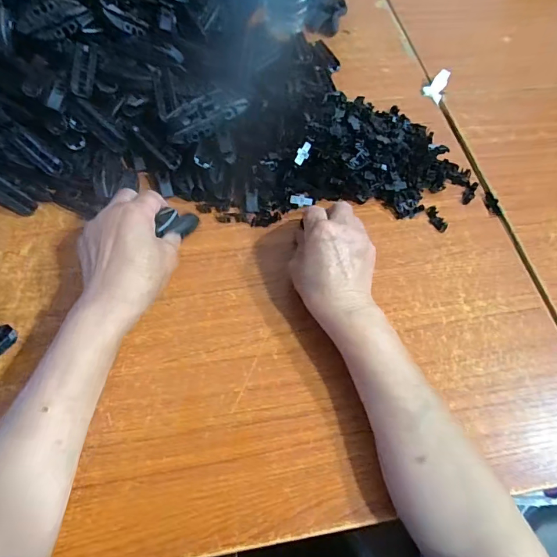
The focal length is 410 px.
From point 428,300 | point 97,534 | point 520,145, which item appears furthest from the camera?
point 520,145

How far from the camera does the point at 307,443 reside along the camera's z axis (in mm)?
349

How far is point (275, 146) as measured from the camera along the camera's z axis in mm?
463

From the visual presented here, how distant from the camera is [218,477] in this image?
0.33m

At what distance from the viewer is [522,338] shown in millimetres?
408

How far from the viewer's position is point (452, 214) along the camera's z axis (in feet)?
1.59

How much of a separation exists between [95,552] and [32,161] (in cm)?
38.6

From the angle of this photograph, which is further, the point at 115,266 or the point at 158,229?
the point at 158,229

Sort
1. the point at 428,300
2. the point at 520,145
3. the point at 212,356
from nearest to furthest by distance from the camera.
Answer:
1. the point at 212,356
2. the point at 428,300
3. the point at 520,145

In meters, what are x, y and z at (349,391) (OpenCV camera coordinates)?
(0.065, 0.104, 0.374)

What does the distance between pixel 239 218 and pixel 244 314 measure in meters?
0.12

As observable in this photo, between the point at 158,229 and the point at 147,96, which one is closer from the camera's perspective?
the point at 158,229

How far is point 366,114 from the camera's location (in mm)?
476

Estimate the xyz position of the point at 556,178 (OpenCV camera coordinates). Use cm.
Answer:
(35.9, -12.9, 52.6)

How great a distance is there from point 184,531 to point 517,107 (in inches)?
26.65

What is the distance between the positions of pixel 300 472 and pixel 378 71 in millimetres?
570

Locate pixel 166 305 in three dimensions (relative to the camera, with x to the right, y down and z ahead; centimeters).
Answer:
(-11.3, 2.7, 41.1)

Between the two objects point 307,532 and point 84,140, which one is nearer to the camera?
point 307,532

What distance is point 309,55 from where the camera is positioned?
60.1cm

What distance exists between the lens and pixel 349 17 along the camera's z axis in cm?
67.8

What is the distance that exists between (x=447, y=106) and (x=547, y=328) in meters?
0.34

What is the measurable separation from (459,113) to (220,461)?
0.54 m

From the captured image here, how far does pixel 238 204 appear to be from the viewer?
0.47 m
